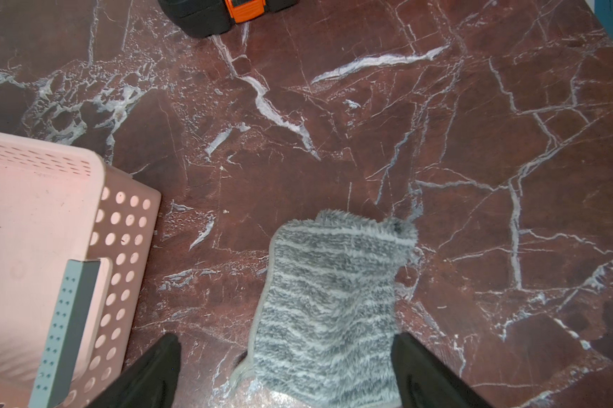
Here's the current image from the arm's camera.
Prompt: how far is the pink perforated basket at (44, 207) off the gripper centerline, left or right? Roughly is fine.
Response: 250mm to the left, approximately.

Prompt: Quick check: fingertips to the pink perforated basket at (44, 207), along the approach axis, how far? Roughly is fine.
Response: 156mm along the approach axis.

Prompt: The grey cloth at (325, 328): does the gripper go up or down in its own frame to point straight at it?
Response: It's down in the gripper's frame.

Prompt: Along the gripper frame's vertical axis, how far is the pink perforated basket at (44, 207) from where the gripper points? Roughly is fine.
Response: You'd move 21mm down.

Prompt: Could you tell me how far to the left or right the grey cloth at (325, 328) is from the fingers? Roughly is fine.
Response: Approximately 25mm to the right.

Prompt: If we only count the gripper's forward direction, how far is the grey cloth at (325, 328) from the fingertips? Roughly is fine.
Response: The grey cloth at (325, 328): 46mm.

